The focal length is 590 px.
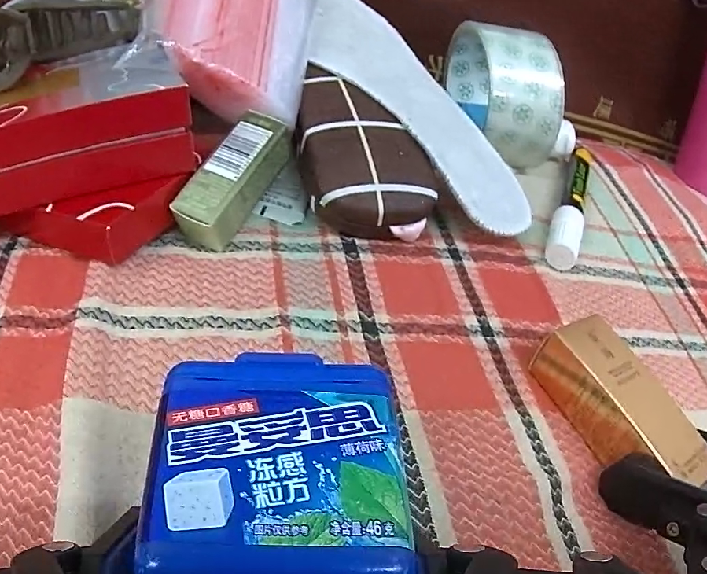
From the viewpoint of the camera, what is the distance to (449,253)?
0.899 ft

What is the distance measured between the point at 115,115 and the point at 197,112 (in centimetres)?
4.7

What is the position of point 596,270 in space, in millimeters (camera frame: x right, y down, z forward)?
(129, -12, 295)

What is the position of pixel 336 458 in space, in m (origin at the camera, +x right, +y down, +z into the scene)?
(-0.003, 0.032, 0.108)

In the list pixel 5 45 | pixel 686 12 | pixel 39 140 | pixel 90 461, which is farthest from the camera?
pixel 686 12

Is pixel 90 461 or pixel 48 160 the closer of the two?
pixel 90 461

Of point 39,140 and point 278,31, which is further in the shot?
point 278,31

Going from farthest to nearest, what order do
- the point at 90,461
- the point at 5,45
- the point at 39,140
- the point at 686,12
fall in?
the point at 686,12, the point at 5,45, the point at 39,140, the point at 90,461

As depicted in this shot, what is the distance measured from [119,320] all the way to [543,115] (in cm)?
25.0

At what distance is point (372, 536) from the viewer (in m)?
0.10

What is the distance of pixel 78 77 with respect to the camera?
0.757 feet

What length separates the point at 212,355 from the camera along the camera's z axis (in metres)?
0.20

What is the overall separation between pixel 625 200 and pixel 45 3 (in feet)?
1.20

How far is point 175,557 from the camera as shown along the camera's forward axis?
8.9 centimetres

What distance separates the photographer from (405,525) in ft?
0.33

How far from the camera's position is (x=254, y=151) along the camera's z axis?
24.5cm

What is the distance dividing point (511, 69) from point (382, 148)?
0.335 feet

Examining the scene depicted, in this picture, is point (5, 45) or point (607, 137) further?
point (607, 137)

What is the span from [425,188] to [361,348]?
0.09 meters

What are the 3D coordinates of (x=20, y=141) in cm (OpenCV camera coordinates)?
(-12.6, -6.2, 19.8)

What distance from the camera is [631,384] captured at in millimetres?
197

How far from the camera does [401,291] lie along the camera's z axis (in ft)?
0.81

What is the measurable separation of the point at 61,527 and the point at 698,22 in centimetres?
53.6
